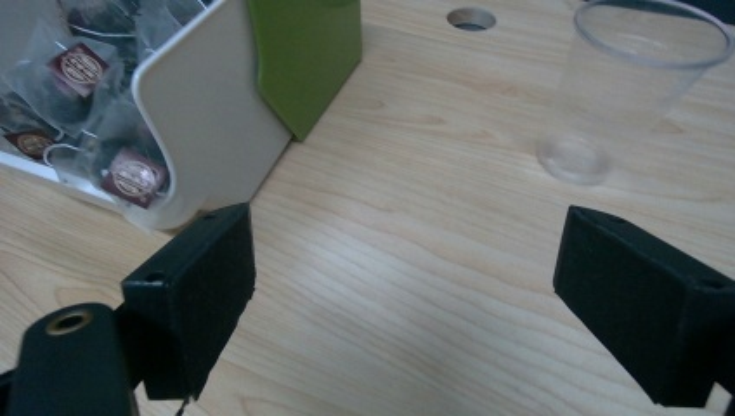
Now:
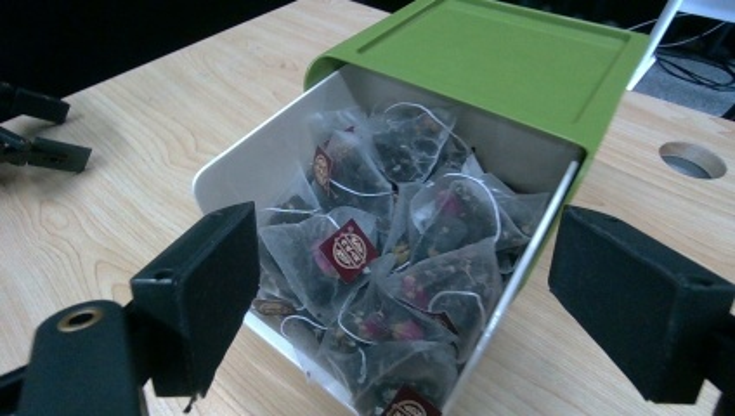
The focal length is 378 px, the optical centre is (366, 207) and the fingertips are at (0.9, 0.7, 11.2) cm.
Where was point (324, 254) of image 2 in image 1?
[53, 71]
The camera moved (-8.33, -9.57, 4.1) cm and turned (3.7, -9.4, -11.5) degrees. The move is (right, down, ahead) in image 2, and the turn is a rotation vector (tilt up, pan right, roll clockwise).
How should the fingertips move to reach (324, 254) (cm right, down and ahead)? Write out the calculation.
In image 1: (53, 71)
Lens distortion: small
With the camera's turn undone = (53, 71) rotated by (-3.7, 9.4, 11.5) degrees = (177, 64)
Parallax in y = 64 - 254 = -190 px
Pixels from centre = 64 - 207 = -143 px
Depth = (focal length * move down - pixels from centre * move ahead) / parallax = (378 * (-9.57) - (-143) * 4.1) / (-190) = (-3617.46 - (-586.3)) / (-190) = -3031.16 / (-190) = 16.0 cm
Right of the camera = (x - centre x) * depth / focal length = (324 - 366) * 16.0 / 378 = -1.8 cm
Down from the camera = (y - centre y) * depth / focal length = (254 - 207) * 16.0 / 378 = 2.0 cm
From the fingertips = (right, down, depth) - fingertips = (-1.8, 2.0, 16.0) - (0.9, 0.7, 11.2) = (-2.7, 1.3, 4.8) cm
Between the fingers? no
